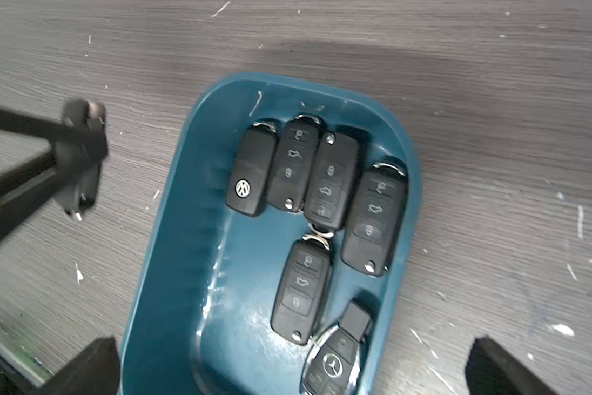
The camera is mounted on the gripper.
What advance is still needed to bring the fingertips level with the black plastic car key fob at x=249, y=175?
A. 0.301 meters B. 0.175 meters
B
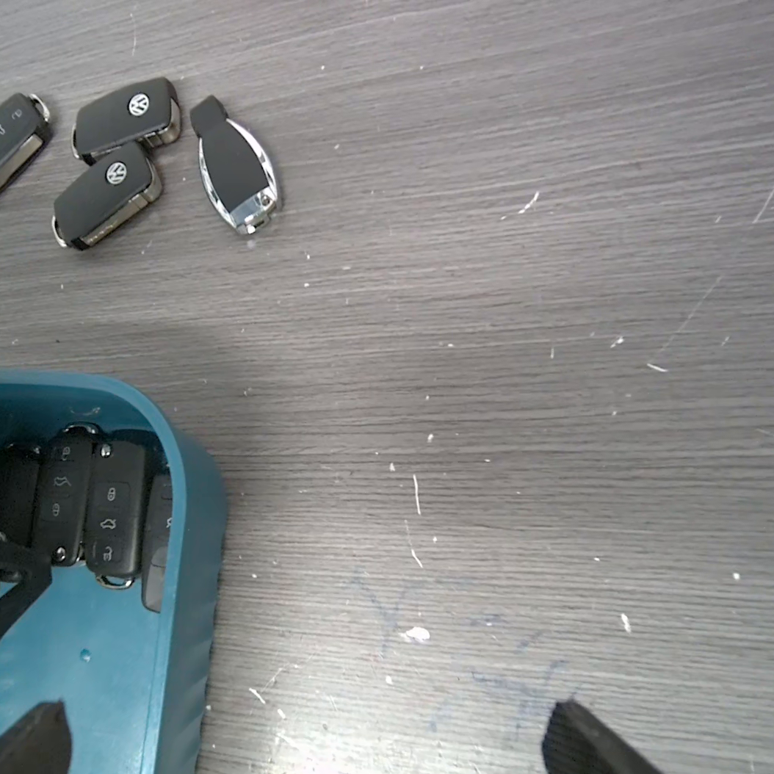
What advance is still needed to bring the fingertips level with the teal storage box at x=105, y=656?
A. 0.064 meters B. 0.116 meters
B
